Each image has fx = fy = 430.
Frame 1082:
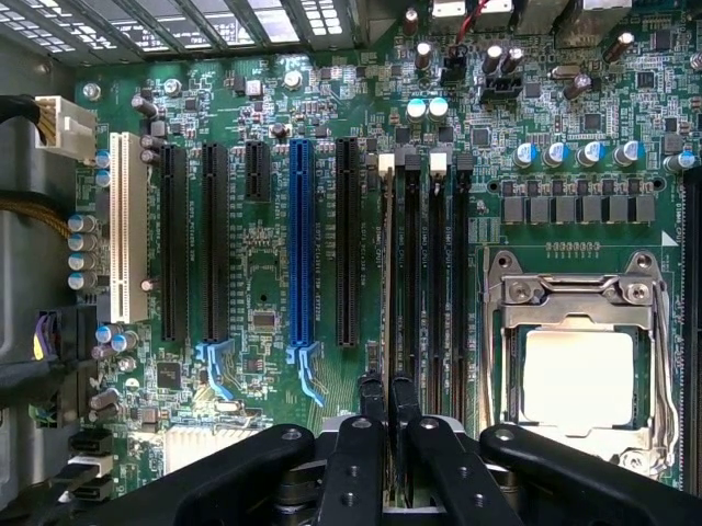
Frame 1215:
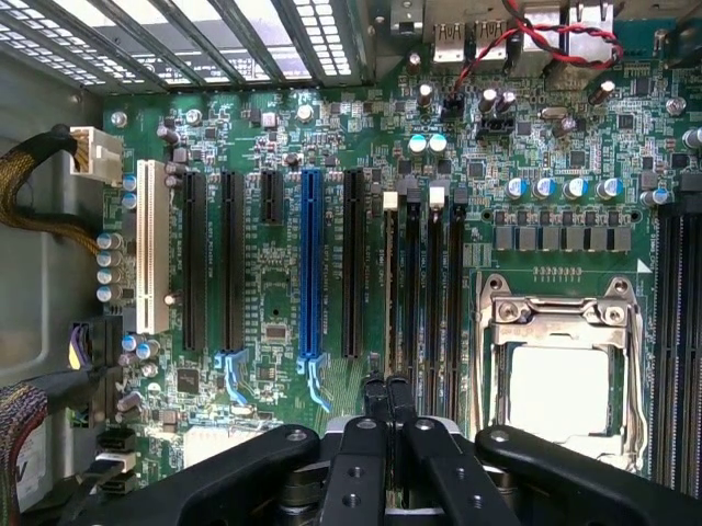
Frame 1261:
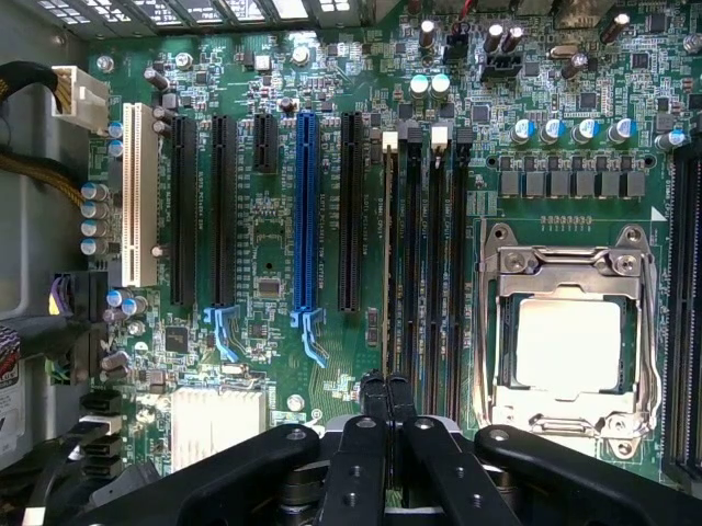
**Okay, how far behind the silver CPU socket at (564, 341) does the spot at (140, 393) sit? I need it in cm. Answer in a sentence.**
The spot at (140, 393) is farther from the camera than the silver CPU socket at (564, 341) by 3.3 centimetres.

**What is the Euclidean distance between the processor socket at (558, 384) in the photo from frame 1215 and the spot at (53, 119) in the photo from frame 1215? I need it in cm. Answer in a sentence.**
The Euclidean distance from the processor socket at (558, 384) in the photo from frame 1215 to the spot at (53, 119) in the photo from frame 1215 measures 27.1 centimetres.

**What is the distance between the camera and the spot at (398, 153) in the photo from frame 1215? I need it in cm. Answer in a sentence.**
The spot at (398, 153) in the photo from frame 1215 sits 21.0 centimetres from the camera.

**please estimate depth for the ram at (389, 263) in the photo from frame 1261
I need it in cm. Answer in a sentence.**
The ram at (389, 263) in the photo from frame 1261 has a depth from the camera of 19.9 centimetres.

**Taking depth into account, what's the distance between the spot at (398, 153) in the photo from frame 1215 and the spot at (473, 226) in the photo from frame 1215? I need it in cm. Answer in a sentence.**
The actual distance between the spot at (398, 153) in the photo from frame 1215 and the spot at (473, 226) in the photo from frame 1215 is close to 5.0 centimetres.

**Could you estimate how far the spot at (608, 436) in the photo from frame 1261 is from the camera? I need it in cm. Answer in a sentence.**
The estimated depth of the spot at (608, 436) in the photo from frame 1261 from the camera is 18.7 centimetres.

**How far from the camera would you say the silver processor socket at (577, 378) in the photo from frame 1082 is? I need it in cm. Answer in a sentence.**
The z-distance from the camera to the silver processor socket at (577, 378) in the photo from frame 1082 is 17.6 centimetres.

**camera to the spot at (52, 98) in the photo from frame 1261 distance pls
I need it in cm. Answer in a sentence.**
Measured from the camera, the spot at (52, 98) in the photo from frame 1261 is 19.2 centimetres away.

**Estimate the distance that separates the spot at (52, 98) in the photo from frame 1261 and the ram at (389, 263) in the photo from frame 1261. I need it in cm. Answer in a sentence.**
From the spot at (52, 98) in the photo from frame 1261 to the ram at (389, 263) in the photo from frame 1261 it is 17.0 centimetres.

